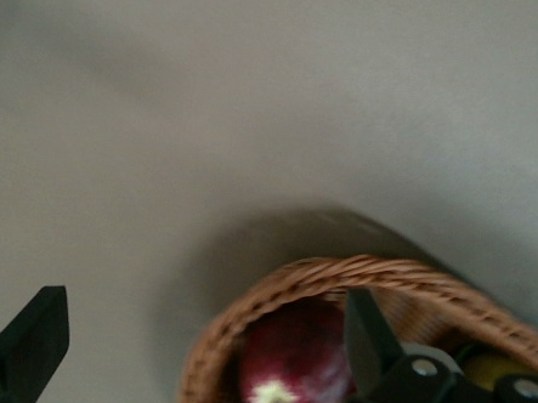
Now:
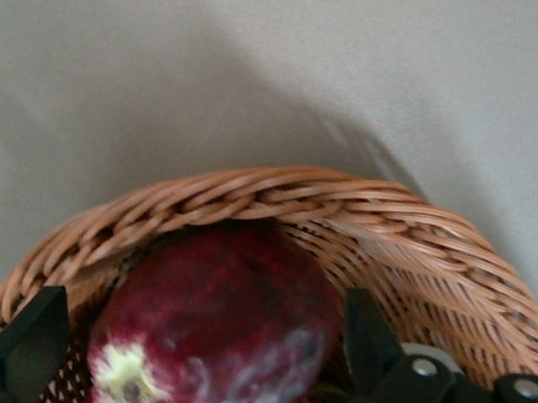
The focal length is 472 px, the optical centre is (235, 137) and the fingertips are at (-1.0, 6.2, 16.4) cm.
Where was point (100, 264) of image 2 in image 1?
[227, 346]
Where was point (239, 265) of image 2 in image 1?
[304, 324]
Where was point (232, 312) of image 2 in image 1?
[312, 349]
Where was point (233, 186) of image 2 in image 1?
[281, 286]
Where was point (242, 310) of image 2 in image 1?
[316, 346]
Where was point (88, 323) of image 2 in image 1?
[228, 375]
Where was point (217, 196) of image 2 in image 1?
[275, 293]
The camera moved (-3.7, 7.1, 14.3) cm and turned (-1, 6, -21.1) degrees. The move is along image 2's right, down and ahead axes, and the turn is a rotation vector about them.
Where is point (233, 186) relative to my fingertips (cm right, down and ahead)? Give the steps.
In image 1: (281, 286)
Lens distortion: small
With the camera's turn undone = (281, 286) rotated by (1, -6, 21.1) degrees = (178, 275)
Disparity in y = 275 - 186 = 89 px
Pixels from centre = 275 - 137 = 138 px
Depth = (focal length · move down - pixels from centre · move ahead) / disparity = (472 · 7.1 - 138 · 14.3) / 89 = (3351.2 - 1973.4) / 89 = 1377.8 / 89 = 15.5 cm
Right of the camera = (x - centre x) · depth / focal length = (233 - 235) · 15.5 / 472 = -0.1 cm
Down from the camera = (y - centre y) · depth / focal length = (186 - 137) · 15.5 / 472 = 1.6 cm
From the fingertips = (right, down, depth) - fingertips = (-0.1, 1.6, 15.5) - (-1.0, 6.2, 16.4) = (0.9, -4.6, -0.9) cm
Between the fingers? no
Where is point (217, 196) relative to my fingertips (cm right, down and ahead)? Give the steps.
In image 1: (275, 293)
Lens distortion: small
With the camera's turn undone = (275, 293) rotated by (1, -6, 21.1) degrees = (169, 279)
Disparity in y = 279 - 196 = 83 px
Pixels from centre = 279 - 137 = 142 px
Depth = (focal length · move down - pixels from centre · move ahead) / disparity = (472 · 7.1 - 142 · 14.3) / 83 = (3351.2 - 2030.6) / 83 = 1320.6 / 83 = 15.9 cm
Right of the camera = (x - centre x) · depth / focal length = (217 - 235) · 15.9 / 472 = -0.6 cm
Down from the camera = (y - centre y) · depth / focal length = (196 - 137) · 15.9 / 472 = 2.0 cm
From the fingertips = (right, down, depth) - fingertips = (-0.6, 2.0, 15.9) - (-1.0, 6.2, 16.4) = (0.4, -4.2, -0.5) cm
Between the fingers? no
